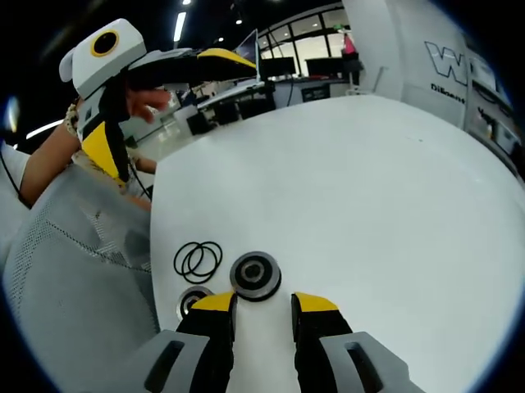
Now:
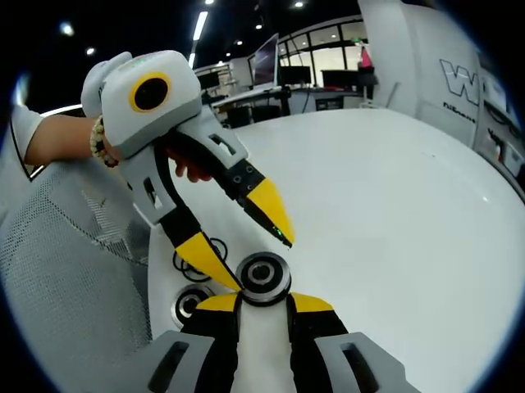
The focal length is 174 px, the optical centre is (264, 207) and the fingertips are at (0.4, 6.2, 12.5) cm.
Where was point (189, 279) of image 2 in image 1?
[190, 282]
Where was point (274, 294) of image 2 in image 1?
[266, 290]
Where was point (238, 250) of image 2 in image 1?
[231, 250]
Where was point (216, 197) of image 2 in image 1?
[207, 198]
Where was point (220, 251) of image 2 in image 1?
[215, 253]
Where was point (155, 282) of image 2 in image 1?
[161, 286]
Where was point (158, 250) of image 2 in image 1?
[159, 256]
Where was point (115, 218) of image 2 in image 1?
[112, 230]
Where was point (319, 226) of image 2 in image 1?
[307, 220]
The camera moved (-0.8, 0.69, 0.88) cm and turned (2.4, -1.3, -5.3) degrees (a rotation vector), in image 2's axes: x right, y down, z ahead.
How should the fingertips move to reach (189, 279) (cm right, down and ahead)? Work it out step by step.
In image 1: (190, 282)
Lens distortion: too large to triangulate
Depth ≈ 14.4 cm
Right of the camera ≈ -7.1 cm
Down from the camera ≈ 6.9 cm
Offset = (right, down, depth) − fingertips = (-7.1, 6.9, 14.4) − (0.4, 6.2, 12.5) = (-7.5, 0.7, 1.9) cm
If I closed now, would that point be between the fingertips? no
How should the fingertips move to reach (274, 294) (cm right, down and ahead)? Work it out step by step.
In image 1: (266, 290)
Lens distortion: too large to triangulate
Depth ≈ 10.8 cm
Right of the camera ≈ 0.6 cm
Down from the camera ≈ 6.0 cm
Offset = (right, down, depth) − fingertips = (0.6, 6.0, 10.8) − (0.4, 6.2, 12.5) = (0.2, -0.2, -1.7) cm
If I closed now, would that point be between the fingertips? yes
